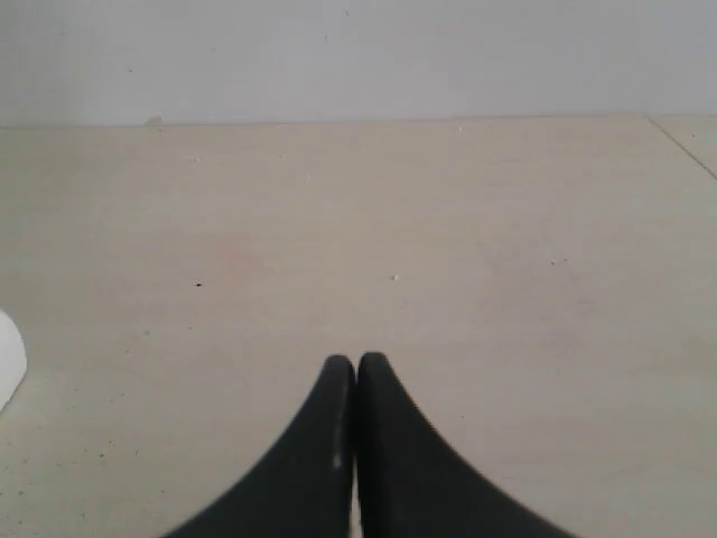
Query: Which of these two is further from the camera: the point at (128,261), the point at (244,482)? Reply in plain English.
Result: Seen from the camera, of the point at (128,261) and the point at (244,482) the further one is the point at (128,261).
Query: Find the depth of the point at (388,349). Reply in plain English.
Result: The picture puts the point at (388,349) at a depth of 35.2 centimeters.
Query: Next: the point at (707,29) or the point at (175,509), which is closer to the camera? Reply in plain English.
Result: Looking at the point at (707,29) and the point at (175,509), what sits nearer the lens is the point at (175,509).
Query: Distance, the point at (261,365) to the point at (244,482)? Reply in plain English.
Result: The distance separating the point at (261,365) and the point at (244,482) is roughly 27.7 centimeters.
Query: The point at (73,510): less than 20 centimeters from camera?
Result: No.
